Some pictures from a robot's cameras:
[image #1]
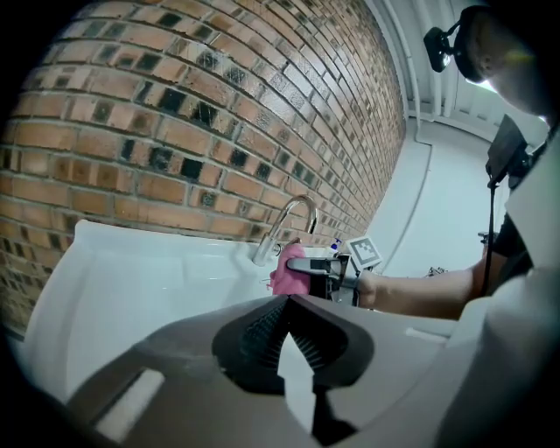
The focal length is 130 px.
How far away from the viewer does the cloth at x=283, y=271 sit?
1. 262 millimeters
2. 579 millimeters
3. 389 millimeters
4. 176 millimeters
1. 262 millimeters
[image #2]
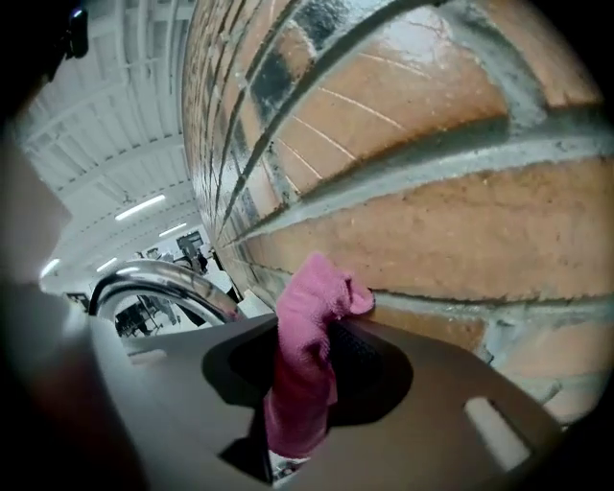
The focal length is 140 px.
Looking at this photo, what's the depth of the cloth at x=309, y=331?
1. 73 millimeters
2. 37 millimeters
1. 73 millimeters
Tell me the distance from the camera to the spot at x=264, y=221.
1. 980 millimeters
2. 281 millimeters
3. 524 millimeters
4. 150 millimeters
4. 150 millimeters
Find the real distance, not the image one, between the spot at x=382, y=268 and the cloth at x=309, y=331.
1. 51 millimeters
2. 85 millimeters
1. 51 millimeters
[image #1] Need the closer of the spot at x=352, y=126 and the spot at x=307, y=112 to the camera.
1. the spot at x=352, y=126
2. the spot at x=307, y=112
2. the spot at x=307, y=112
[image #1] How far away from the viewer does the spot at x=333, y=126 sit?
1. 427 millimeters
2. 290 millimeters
1. 427 millimeters
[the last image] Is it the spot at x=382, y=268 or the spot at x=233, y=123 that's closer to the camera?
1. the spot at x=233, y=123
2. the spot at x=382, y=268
2. the spot at x=382, y=268
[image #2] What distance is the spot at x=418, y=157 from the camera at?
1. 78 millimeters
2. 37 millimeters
2. 37 millimeters
